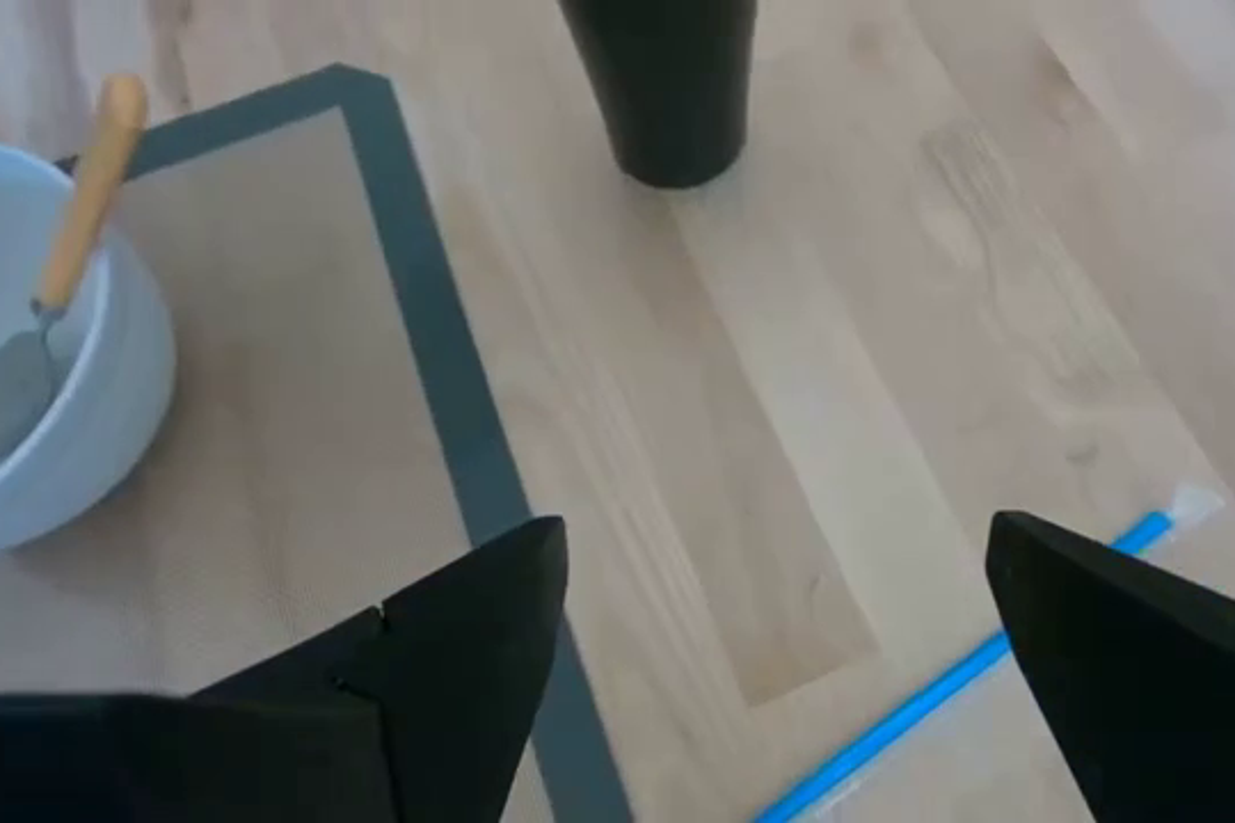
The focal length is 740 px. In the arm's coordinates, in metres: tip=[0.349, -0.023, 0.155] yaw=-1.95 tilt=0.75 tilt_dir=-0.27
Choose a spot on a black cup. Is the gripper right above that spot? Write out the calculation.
Black cup: pixel (659, 88)
Where the gripper would land: (777, 640)
Gap right in the picture ~ -0.034 m
Gap up in the picture ~ 0.179 m
Picture right, in the arm's axes = (cos(yaw), sin(yaw)) = (cos(-1.95), sin(-1.95)) = (-0.370, -0.929)
Picture up, in the arm's axes = (-sin(yaw), cos(yaw)) = (0.929, -0.370)
Move = gap right * picture right + gap up * picture up = -0.034 * (-0.370, -0.929) + 0.179 * (0.929, -0.370) = (0.179, -0.035) m
Goal = tip + move = (0.349, -0.023) + (0.179, -0.035) = (0.528, -0.058) m
Length of the move = sqrt(0.179**2 + (-0.035)**2) = 0.182 m
Lined up (within 0.02 m)? 0.182 >= 0.02, so no
